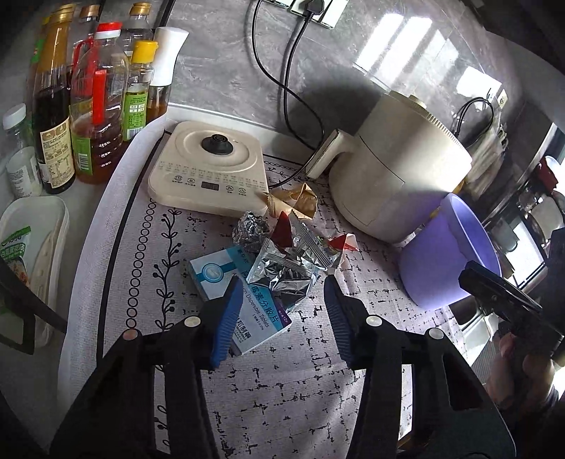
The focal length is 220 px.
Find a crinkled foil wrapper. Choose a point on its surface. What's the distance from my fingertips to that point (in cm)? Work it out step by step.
Where the fingertips would meet: pixel (281, 282), depth ≈ 13.1 cm
Crinkled foil wrapper: pixel (250, 233), depth ≈ 24.4 cm
Forward = object depth - fingertip depth = 24.4 - 13.1 = 11.3 cm
Right of the fingertips ≈ -3.5 cm
Down from the fingertips ≈ -2.7 cm
Straight-line distance = √(forward² + right² + down²) = √(11.3² + (-3.5)² + (-2.7)²) = 12.1 cm
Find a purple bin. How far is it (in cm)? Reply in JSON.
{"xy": [434, 258], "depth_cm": 28.9}
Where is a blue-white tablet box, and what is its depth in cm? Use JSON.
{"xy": [261, 319], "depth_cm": 19.2}
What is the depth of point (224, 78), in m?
0.33
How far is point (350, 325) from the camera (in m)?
0.08
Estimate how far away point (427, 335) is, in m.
0.06
